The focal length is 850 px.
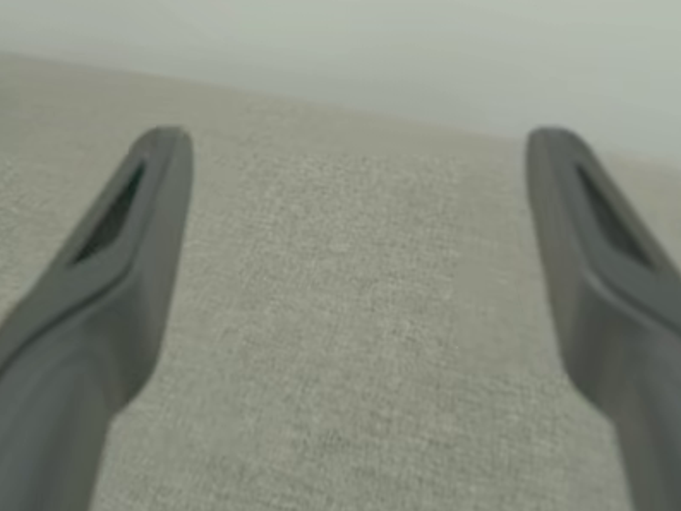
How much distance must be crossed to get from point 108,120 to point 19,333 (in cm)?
38.5

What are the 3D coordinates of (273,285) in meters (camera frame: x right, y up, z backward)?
(-0.027, -0.011, -0.342)

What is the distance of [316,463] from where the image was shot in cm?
27.9

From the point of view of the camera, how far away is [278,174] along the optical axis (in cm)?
40.7

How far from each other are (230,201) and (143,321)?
30.4 centimetres

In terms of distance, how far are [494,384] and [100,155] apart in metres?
0.221

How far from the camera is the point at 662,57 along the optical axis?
0.580 meters

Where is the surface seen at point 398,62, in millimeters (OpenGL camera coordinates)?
(45, 150, -634)

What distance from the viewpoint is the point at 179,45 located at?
67.8cm

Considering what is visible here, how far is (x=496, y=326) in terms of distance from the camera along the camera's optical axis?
0.330 metres

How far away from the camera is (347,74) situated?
653 millimetres

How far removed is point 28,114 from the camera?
44.7 centimetres

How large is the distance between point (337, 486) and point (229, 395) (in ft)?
0.165

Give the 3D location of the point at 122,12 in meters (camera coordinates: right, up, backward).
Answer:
(-0.182, 0.201, -0.672)

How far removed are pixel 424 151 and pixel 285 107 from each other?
0.311 feet

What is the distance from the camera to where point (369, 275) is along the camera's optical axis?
35.0 centimetres

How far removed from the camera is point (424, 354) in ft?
1.038
